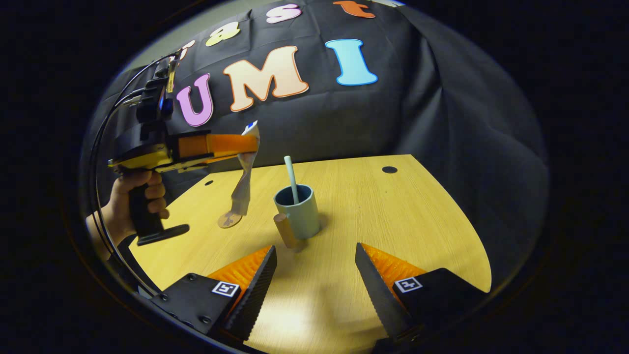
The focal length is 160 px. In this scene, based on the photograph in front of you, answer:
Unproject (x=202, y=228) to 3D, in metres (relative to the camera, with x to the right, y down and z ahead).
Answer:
(-0.340, 0.164, 0.372)

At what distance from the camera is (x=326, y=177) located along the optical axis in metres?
0.545

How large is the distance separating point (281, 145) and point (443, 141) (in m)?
0.788

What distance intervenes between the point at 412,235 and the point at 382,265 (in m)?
0.217

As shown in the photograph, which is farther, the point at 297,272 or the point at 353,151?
the point at 353,151

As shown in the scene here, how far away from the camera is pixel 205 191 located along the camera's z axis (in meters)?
0.618

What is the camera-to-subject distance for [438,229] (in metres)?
0.241

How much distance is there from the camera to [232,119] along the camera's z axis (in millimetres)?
610

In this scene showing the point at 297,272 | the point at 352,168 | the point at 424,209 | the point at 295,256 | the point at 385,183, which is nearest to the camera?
the point at 297,272

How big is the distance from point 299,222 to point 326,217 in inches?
3.68

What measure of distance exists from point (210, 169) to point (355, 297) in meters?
0.952

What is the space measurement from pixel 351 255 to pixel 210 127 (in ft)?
2.718

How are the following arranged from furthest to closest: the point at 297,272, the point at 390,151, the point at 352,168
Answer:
the point at 390,151
the point at 352,168
the point at 297,272

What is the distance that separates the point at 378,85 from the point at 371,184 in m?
0.459

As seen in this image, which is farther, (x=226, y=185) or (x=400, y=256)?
(x=226, y=185)

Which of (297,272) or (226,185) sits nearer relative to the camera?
(297,272)

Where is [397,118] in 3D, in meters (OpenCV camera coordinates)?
(0.356, -0.303, 0.558)

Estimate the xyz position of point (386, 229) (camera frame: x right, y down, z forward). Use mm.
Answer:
(147, 111, 286)

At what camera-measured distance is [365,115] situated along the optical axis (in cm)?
56.5

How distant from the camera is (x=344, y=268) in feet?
0.744

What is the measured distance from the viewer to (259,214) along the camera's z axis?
1.353 feet

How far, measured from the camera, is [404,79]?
1.488ft

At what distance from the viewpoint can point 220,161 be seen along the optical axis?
29.55 inches
